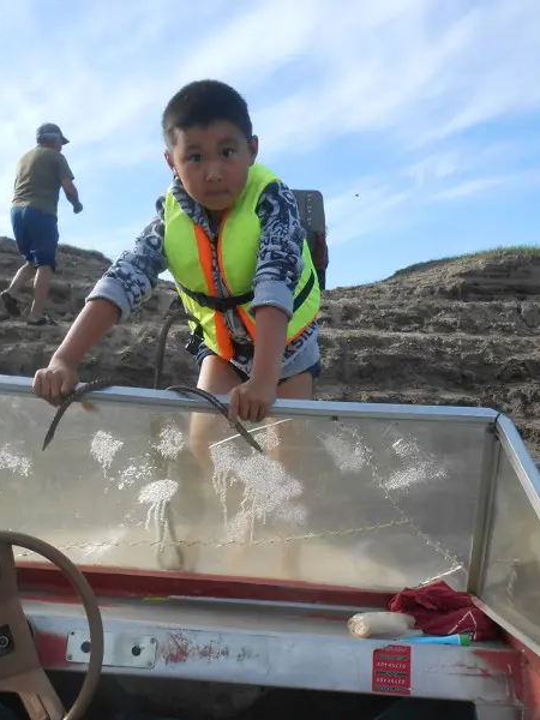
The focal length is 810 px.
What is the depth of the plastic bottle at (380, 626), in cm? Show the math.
Edge pixels: (347, 624), (414, 624)
Actual size ≈ 17.5 cm
Apparent size = 414 − 347 = 67 px
Distance from the camera = focal length × actual size ÷ apparent size = 810 × 17.5 ÷ 67 = 211.6 cm
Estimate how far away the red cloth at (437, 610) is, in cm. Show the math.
Edge pixels: (388, 609), (493, 622)
Actual size ≈ 28.9 cm
Apparent size = √((493 − 388)² + (622 − 609)²) = 106 px
Distance from the camera = focal length × actual size ÷ apparent size = 810 × 28.9 ÷ 106 = 220.8 cm
